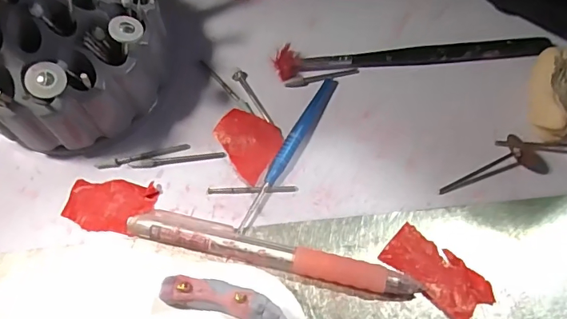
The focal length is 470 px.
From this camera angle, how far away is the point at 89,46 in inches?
8.14

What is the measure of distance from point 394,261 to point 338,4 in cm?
15.1

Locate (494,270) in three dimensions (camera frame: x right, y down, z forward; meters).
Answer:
(0.098, 0.051, 0.220)

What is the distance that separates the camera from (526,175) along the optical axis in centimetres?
23.4

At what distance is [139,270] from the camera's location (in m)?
0.22

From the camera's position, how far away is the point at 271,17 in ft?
0.92

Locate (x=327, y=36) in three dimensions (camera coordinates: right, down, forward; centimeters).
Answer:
(2.5, -7.1, 27.3)

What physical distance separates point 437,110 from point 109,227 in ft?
0.59

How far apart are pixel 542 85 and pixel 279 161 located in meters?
0.14

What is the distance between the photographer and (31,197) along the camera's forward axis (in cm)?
24.2

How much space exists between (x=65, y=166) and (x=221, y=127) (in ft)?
0.27

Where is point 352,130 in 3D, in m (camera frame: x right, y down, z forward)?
(0.036, -0.015, 0.250)

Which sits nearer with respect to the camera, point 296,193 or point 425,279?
point 425,279

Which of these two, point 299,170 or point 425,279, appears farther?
point 299,170

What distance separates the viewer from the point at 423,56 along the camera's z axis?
10.21 inches

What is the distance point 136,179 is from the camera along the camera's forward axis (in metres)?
0.24

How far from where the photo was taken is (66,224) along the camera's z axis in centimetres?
23.4

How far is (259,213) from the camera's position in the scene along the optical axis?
9.18 inches

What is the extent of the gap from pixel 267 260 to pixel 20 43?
0.14 m

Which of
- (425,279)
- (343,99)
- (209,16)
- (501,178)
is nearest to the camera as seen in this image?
(425,279)

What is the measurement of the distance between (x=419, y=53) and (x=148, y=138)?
0.504 feet

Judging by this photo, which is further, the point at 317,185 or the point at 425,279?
the point at 317,185

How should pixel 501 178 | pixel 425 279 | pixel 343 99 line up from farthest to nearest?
pixel 343 99 → pixel 501 178 → pixel 425 279
